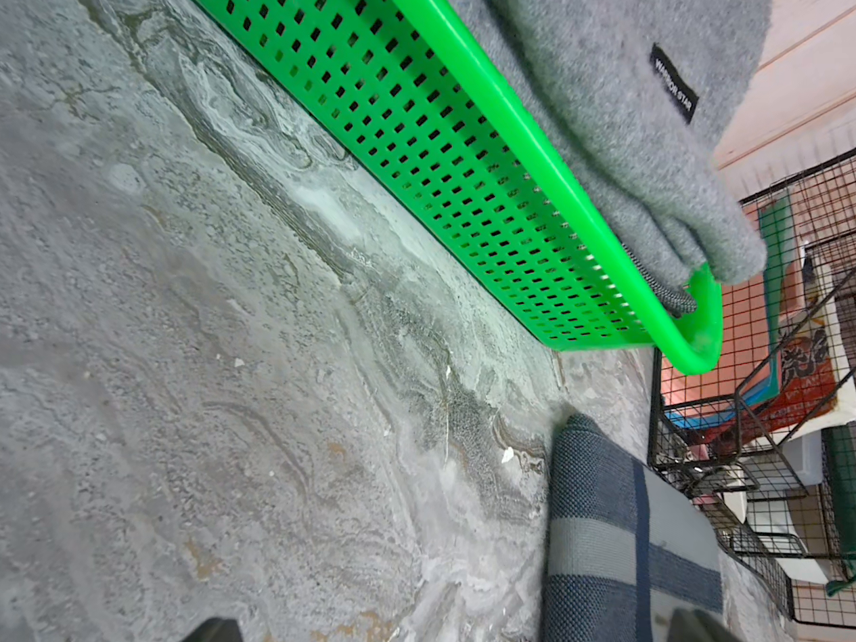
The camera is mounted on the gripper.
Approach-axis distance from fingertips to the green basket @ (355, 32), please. 0.139 metres along the approach axis.
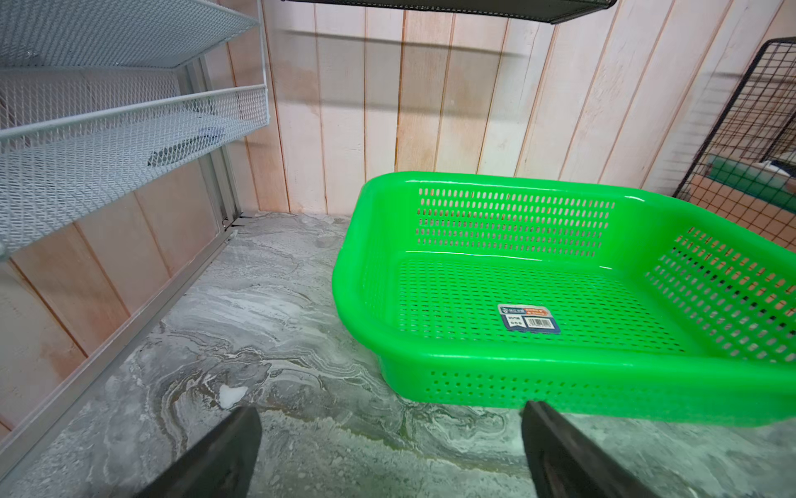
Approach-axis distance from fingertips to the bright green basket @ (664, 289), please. 0.191 metres along the approach axis.
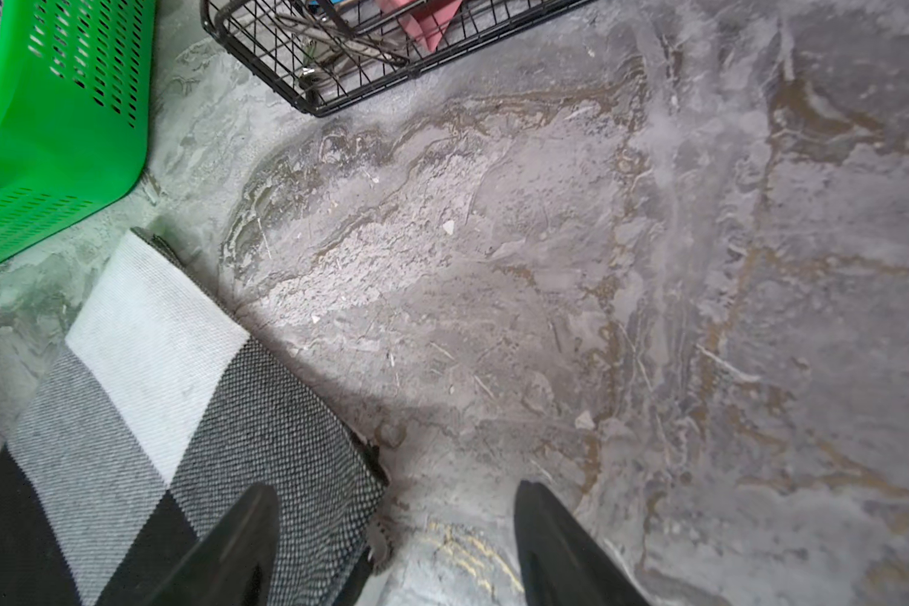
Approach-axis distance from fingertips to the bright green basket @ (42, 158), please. 0.174 metres along the approach axis.
